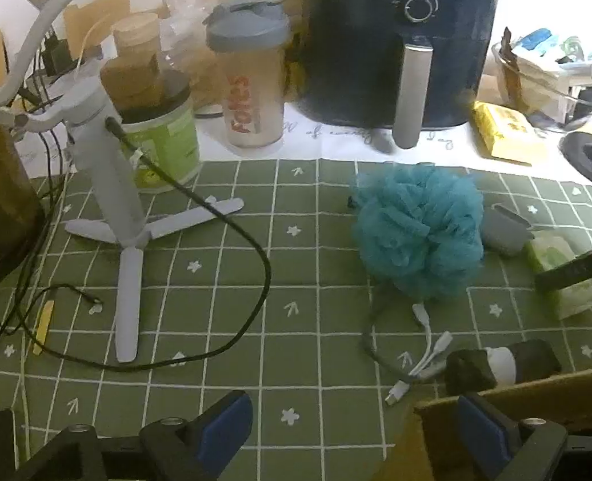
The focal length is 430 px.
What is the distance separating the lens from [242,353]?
34.6 centimetres

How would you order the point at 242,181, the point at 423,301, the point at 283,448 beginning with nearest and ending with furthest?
1. the point at 283,448
2. the point at 423,301
3. the point at 242,181

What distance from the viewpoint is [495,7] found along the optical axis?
444 millimetres

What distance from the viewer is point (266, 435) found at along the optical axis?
0.298m

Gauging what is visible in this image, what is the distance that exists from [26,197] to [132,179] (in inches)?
7.86

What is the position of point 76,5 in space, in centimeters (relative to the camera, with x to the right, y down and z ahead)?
(-48.5, -51.8, 72.6)

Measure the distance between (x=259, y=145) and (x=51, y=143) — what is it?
35.2cm

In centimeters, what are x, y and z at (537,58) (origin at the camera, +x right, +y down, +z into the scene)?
(31.8, -26.6, 48.0)

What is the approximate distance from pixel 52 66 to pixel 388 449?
0.825m

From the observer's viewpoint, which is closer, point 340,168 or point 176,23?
point 340,168

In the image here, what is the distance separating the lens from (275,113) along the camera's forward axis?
500 millimetres

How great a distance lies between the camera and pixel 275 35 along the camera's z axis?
414 mm

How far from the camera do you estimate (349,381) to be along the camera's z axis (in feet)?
1.072

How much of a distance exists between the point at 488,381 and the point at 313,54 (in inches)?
17.35

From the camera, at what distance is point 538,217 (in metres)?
0.458

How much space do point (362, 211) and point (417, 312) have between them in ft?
0.339

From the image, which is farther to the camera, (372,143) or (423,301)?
(372,143)

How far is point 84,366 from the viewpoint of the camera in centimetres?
33.8

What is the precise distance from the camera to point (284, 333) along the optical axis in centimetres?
35.8

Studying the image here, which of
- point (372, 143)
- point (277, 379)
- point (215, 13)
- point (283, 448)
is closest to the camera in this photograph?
point (283, 448)

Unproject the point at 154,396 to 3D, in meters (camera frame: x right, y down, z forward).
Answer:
(-0.120, 0.124, 0.320)

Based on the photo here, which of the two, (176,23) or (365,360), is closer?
(365,360)

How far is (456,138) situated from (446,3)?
0.205 m
